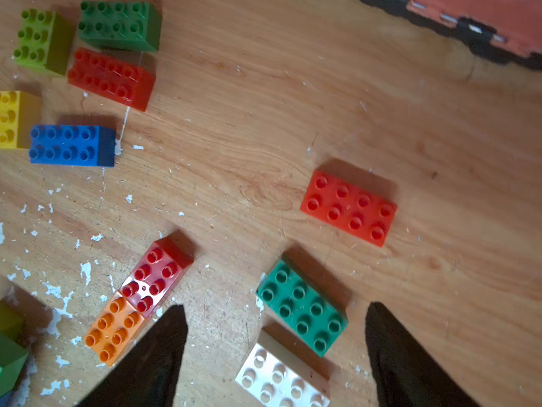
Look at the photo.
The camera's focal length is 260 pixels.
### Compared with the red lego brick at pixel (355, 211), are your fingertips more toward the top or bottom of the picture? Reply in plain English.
The fingertips are closer to the bottom edge than the red lego brick at pixel (355, 211).

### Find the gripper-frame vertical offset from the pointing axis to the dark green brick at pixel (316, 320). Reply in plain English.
In gripper coordinates, the vertical correction needed to align with the dark green brick at pixel (316, 320) is 0.087 m down.

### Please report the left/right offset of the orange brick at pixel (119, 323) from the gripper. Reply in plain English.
The lateral offset of the orange brick at pixel (119, 323) from the gripper fingertips is 0.129 m to the left.

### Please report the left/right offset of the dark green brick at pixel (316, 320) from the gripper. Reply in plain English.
The lateral offset of the dark green brick at pixel (316, 320) from the gripper fingertips is 0.028 m to the right.

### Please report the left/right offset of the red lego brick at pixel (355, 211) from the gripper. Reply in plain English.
The lateral offset of the red lego brick at pixel (355, 211) from the gripper fingertips is 0.056 m to the right.

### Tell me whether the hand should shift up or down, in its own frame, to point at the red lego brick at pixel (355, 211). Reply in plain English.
In gripper coordinates, the vertical direction toward the red lego brick at pixel (355, 211) is down.

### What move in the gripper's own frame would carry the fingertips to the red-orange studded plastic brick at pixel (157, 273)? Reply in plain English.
Measured from the fingertips in gripper coordinates, the red-orange studded plastic brick at pixel (157, 273) lies 0.097 m to the left, 0.074 m down and 0.089 m forward.

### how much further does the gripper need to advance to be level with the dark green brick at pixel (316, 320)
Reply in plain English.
In the pointing direction, the distance still to close between the jaws and the dark green brick at pixel (316, 320) is 0.062 m.

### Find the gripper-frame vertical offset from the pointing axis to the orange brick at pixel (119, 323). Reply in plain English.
For the arm to point straight at the orange brick at pixel (119, 323), its up/down shift in the gripper frame is 0.109 m down.

